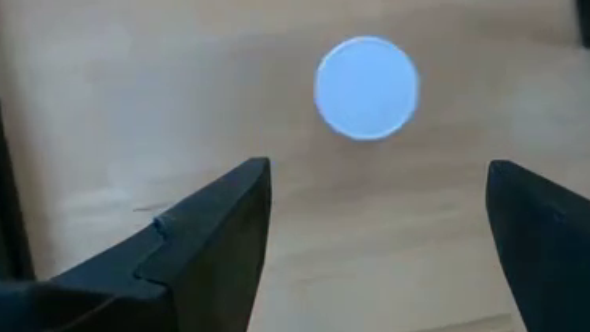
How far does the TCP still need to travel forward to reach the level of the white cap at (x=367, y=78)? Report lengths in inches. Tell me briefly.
Close to 1.1 inches.
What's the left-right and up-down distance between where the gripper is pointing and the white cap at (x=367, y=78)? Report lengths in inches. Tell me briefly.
Go 0.1 inches to the left and 0.6 inches up.
